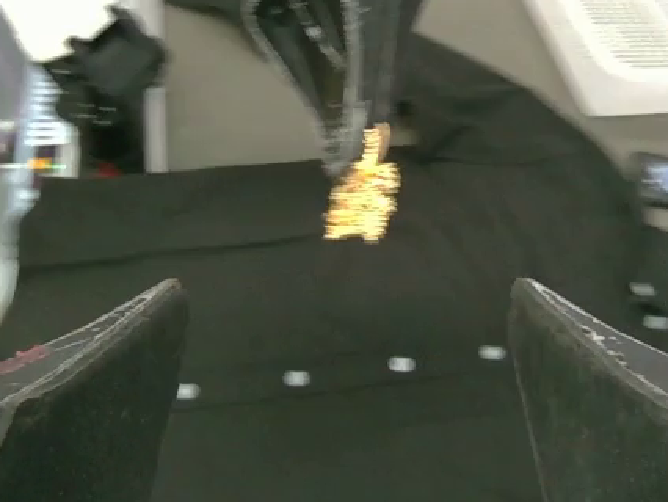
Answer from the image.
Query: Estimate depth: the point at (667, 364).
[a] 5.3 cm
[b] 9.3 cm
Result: [b]
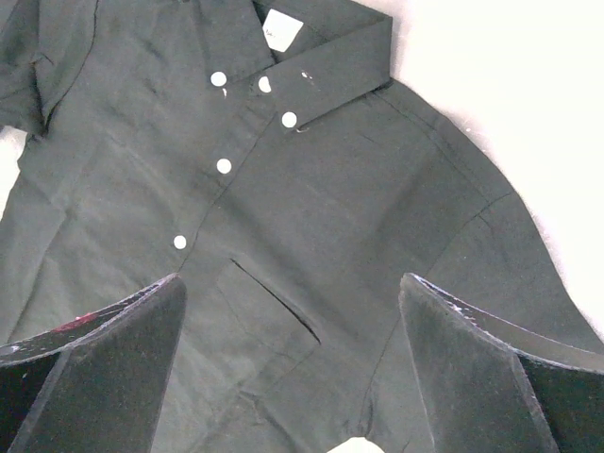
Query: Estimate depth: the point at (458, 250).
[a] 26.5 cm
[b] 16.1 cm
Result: [a]
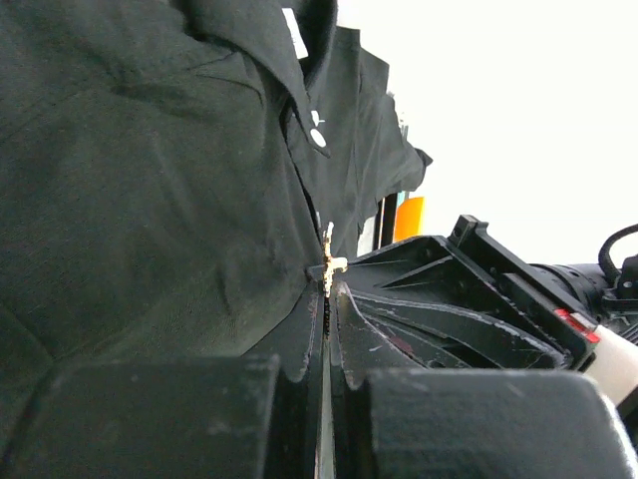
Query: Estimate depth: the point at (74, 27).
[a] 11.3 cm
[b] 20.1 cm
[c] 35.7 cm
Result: [a]
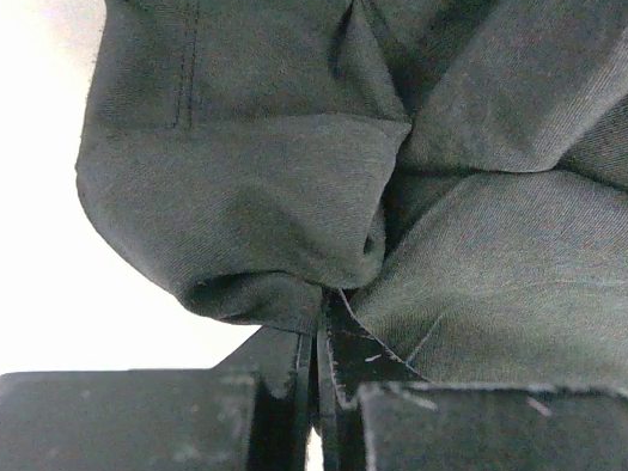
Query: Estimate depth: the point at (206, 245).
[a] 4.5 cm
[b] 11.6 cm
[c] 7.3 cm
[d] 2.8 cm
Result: [b]
